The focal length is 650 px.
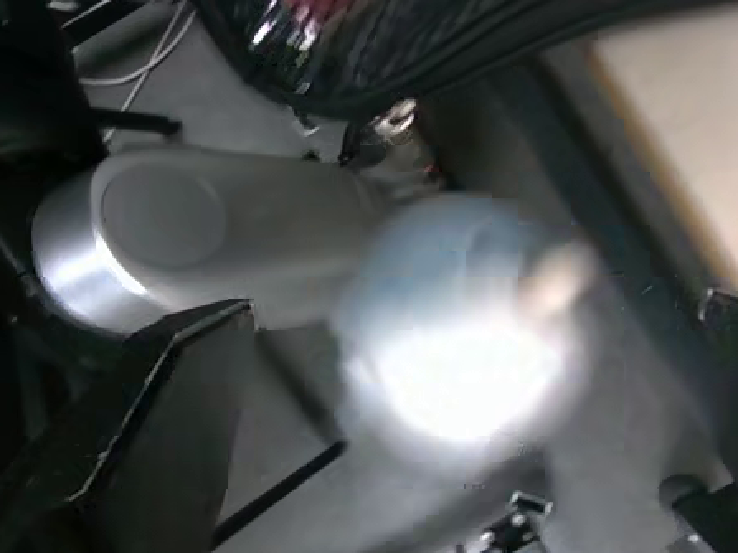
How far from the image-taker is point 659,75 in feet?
0.586

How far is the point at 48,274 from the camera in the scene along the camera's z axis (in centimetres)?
25.8

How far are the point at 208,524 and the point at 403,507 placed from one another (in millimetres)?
926

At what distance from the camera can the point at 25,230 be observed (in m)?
0.258

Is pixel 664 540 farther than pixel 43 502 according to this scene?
Yes

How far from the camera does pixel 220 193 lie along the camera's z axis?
33.9cm

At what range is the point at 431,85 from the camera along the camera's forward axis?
17.1 cm

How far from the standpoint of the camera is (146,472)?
0.068 metres

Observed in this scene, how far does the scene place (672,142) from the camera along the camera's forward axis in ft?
0.584

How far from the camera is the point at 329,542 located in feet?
3.202

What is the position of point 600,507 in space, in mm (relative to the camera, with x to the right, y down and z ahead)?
(328, 328, 914)

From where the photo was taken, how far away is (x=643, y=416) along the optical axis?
0.907 metres

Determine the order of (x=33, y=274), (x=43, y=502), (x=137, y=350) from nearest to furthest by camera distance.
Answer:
(x=43, y=502) → (x=137, y=350) → (x=33, y=274)

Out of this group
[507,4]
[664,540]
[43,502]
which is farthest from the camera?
[664,540]

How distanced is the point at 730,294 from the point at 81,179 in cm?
25.2

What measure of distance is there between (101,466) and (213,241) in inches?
10.49

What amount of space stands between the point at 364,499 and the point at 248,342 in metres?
0.918

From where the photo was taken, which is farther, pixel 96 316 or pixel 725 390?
pixel 96 316

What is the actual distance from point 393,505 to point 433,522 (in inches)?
2.43

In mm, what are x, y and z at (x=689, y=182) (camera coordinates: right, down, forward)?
(90, -26, 177)

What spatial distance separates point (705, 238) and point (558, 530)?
85.2 centimetres

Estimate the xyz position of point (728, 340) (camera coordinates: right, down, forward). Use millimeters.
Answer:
(54, 10, 95)
